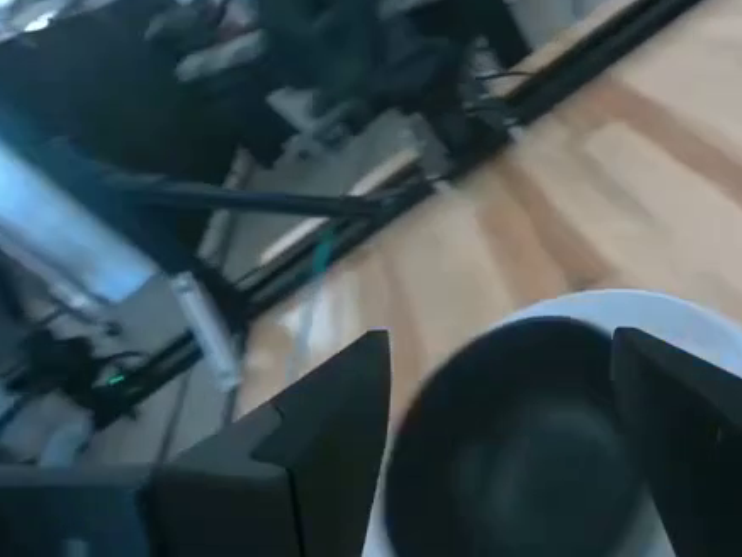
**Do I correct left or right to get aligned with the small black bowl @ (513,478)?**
right

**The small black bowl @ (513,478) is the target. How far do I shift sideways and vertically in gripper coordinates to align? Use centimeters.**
right 2.6 cm, down 17.6 cm

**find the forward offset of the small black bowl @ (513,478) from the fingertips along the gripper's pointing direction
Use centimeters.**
15.7 cm

